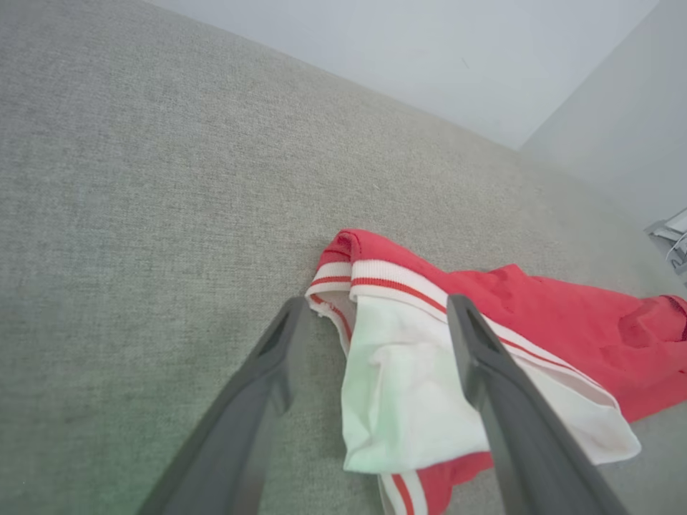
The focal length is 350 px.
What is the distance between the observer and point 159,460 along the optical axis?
11.9cm

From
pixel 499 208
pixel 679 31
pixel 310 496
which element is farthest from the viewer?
pixel 679 31

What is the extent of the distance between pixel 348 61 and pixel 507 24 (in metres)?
0.247

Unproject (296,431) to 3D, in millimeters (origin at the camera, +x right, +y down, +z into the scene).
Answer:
(-18, 67, 139)

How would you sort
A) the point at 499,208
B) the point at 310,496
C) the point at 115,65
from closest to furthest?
the point at 310,496
the point at 115,65
the point at 499,208

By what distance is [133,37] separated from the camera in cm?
22.7

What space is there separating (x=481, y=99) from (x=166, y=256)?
0.604 meters

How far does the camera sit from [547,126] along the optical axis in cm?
64.9

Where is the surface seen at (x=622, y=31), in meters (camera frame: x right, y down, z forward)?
(0.461, -0.377, 0.503)

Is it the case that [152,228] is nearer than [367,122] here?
Yes

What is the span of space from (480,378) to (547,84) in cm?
69.1

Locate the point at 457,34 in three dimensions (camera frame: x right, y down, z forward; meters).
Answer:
(0.169, -0.333, 0.489)

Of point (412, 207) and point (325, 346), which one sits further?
point (412, 207)

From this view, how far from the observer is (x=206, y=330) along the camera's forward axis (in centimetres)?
14.5

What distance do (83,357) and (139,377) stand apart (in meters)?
0.019

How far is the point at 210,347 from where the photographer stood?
0.466 ft

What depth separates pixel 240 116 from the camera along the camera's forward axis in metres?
0.219

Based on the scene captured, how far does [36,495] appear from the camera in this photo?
0.105 meters

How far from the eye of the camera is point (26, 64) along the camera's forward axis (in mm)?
184

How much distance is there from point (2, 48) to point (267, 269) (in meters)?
0.182

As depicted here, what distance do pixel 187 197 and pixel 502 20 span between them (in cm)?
54.2

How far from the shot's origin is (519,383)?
0.219 ft
